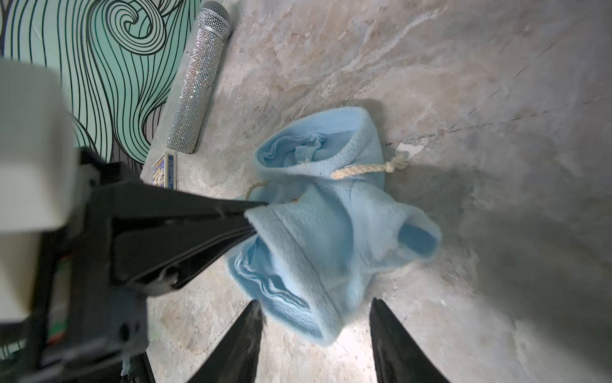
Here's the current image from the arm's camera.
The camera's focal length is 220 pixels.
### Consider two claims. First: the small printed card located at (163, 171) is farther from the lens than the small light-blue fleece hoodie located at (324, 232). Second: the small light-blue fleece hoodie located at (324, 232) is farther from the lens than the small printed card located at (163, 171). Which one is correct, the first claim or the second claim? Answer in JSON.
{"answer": "the first claim"}

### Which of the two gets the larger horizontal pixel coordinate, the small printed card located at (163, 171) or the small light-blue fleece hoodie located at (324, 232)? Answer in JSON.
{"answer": "the small light-blue fleece hoodie"}

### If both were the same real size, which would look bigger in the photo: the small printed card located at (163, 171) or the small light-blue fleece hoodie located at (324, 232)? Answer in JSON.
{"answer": "the small light-blue fleece hoodie"}

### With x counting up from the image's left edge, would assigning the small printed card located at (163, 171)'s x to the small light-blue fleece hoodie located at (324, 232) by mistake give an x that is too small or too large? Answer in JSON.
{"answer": "too small"}

